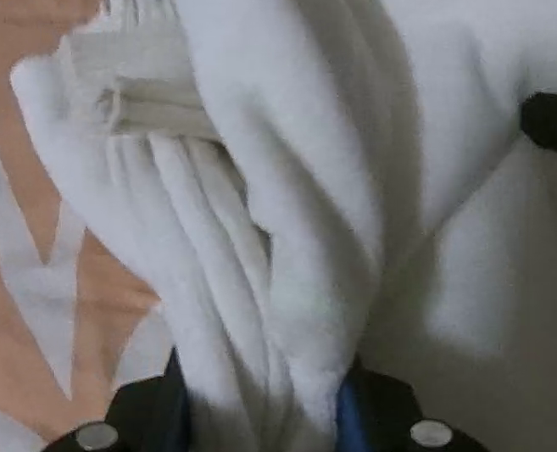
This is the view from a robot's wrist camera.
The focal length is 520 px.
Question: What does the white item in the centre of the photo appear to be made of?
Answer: Soft fabric.

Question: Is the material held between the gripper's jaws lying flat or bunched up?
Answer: It is bunched up into folds.

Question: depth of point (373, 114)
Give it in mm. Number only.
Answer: 132

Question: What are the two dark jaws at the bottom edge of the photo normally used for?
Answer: Grasping and holding objects.

